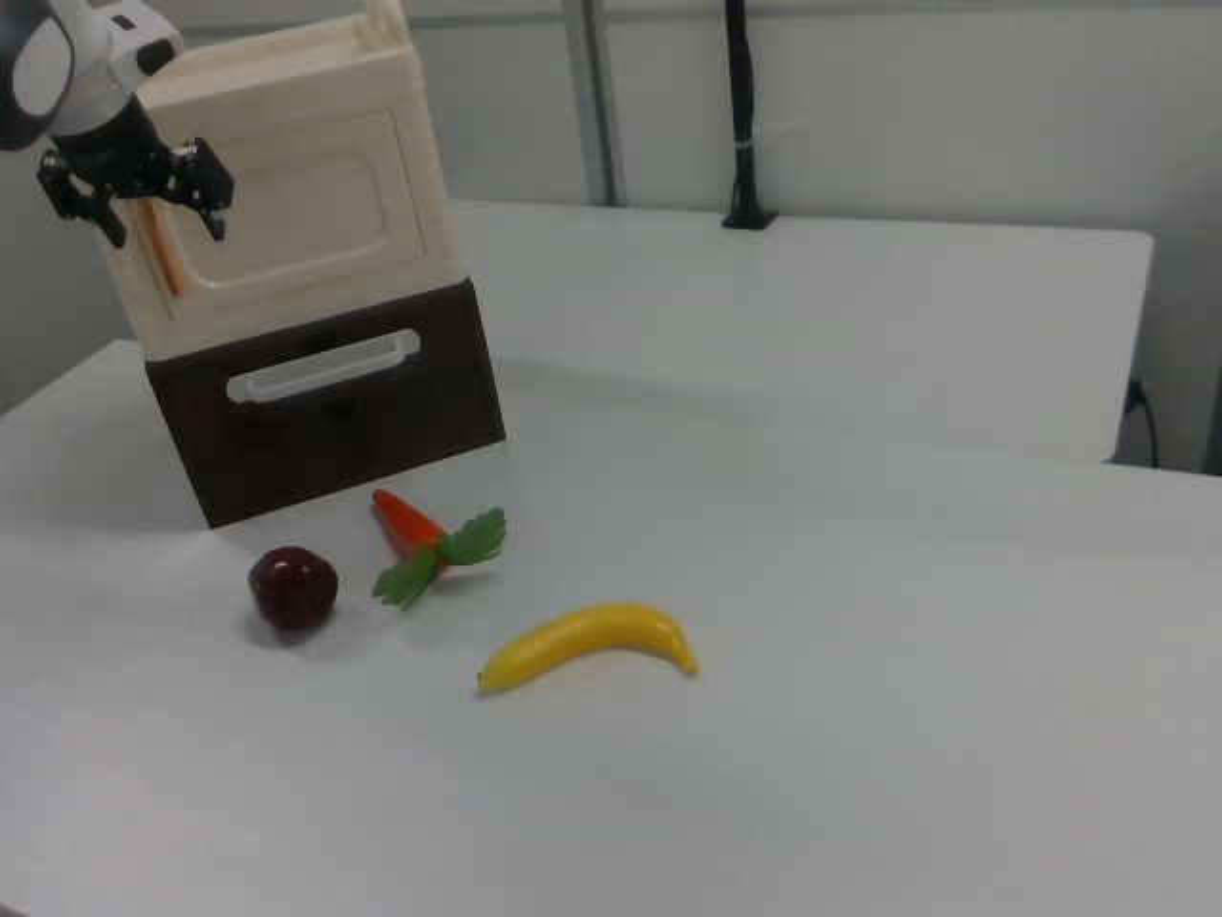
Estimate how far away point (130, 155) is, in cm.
93.1
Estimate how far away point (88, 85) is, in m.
0.860
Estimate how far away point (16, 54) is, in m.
0.751
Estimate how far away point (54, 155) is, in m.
0.979
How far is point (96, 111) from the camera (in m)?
0.879
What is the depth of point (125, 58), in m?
0.878
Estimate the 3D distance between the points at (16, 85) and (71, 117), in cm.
12.0
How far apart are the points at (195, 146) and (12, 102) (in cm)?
21.7
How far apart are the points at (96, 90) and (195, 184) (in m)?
0.149
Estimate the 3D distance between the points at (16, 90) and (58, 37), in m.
0.059
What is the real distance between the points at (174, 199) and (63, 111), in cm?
13.5
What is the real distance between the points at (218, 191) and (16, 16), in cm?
24.7
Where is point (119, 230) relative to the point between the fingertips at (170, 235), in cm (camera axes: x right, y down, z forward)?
-4.5, -0.4, -0.6
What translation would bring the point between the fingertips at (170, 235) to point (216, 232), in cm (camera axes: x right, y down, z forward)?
4.8, 0.0, -1.8
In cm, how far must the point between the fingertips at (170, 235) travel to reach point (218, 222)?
5.7
